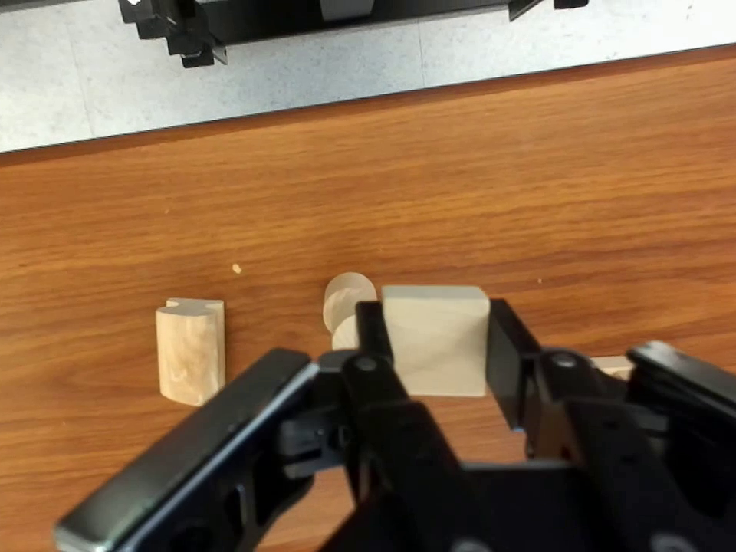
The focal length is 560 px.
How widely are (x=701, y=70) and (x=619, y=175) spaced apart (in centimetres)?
6.4

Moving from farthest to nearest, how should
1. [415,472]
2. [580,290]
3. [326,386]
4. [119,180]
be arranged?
[580,290]
[119,180]
[326,386]
[415,472]

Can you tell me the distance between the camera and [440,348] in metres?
0.171

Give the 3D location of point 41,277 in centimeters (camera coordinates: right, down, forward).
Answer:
(-18.2, 0.1, 30.5)

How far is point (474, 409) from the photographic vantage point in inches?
13.23

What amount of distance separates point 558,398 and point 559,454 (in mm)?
11

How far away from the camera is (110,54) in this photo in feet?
3.212

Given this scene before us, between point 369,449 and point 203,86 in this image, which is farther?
point 203,86

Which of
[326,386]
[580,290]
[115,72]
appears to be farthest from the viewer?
[115,72]

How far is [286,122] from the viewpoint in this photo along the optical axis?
0.291 meters

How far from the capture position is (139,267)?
0.306 m

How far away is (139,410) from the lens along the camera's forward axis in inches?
12.89

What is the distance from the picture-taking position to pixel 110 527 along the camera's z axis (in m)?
0.079

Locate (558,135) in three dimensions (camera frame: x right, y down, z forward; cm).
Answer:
(9.9, -7.3, 29.8)

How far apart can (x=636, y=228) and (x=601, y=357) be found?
2.98 inches

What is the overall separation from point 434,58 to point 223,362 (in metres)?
0.865

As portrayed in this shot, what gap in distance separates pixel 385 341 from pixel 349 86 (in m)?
0.958

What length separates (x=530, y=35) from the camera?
103.7cm

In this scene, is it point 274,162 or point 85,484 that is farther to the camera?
point 85,484

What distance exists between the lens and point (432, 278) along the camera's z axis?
31.5 cm

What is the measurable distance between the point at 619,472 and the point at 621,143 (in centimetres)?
25.3

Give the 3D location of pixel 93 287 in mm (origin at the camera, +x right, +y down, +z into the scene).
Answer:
(-153, 6, 308)
